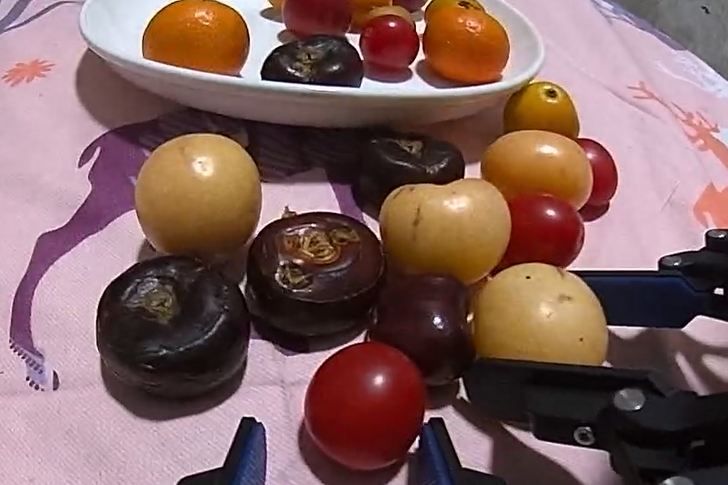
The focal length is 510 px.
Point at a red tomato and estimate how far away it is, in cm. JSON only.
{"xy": [368, 396], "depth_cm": 11.3}
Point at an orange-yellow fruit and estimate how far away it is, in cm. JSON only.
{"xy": [192, 32], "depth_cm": 18.1}
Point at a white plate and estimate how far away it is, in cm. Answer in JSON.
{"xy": [114, 17], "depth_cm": 23.1}
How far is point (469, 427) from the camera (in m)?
0.138
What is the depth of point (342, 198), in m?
0.189
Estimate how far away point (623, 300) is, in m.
0.142
